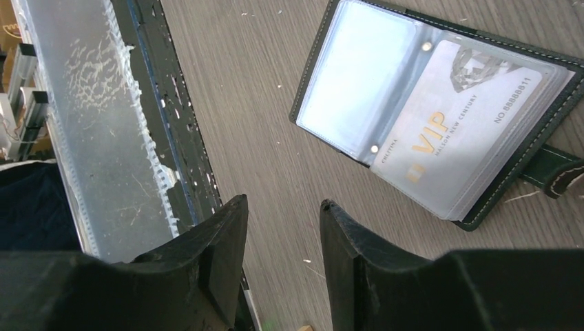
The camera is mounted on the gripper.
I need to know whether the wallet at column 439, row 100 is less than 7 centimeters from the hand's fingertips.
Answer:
no
